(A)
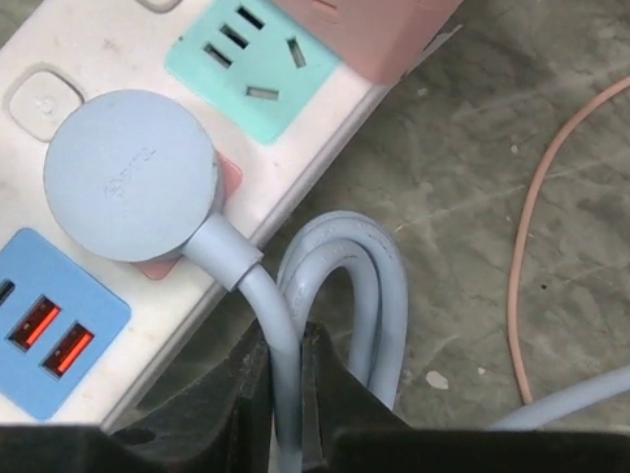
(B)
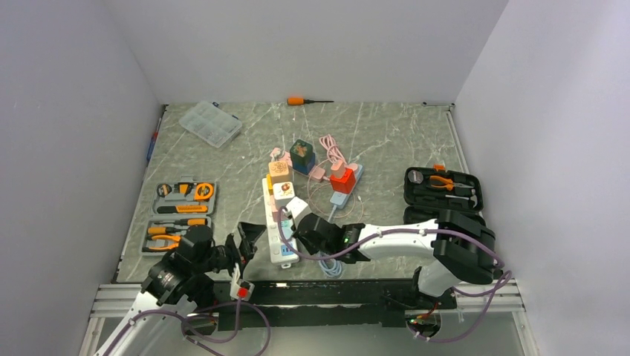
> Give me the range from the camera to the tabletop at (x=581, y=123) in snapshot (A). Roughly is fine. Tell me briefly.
I'd estimate 19 centimeters.
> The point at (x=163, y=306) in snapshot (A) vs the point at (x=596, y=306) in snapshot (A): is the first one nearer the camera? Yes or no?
yes
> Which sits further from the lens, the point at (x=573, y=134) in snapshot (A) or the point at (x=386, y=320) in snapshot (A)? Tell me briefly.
Farther: the point at (x=573, y=134) in snapshot (A)
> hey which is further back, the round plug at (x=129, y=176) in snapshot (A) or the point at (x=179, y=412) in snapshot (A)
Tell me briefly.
The round plug at (x=129, y=176) in snapshot (A).
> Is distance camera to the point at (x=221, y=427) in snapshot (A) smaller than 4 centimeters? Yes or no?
no
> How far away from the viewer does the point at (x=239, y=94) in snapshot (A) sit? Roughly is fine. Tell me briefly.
That's 14 centimeters.
